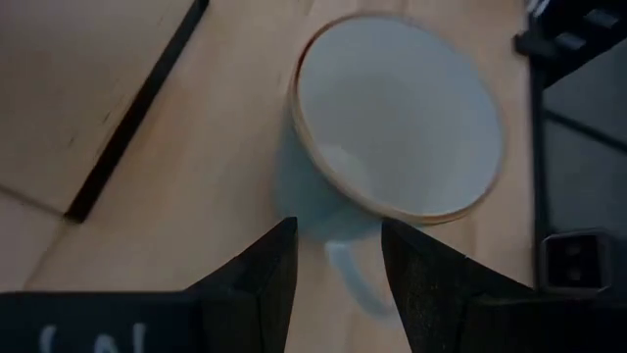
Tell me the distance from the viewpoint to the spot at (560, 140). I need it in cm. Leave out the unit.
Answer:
156.1
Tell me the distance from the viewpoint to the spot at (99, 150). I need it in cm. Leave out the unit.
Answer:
20.4
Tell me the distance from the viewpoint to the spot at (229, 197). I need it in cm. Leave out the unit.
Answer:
21.7
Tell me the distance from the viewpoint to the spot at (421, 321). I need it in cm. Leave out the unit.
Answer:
7.8
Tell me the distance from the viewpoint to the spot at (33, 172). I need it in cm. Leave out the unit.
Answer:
19.1
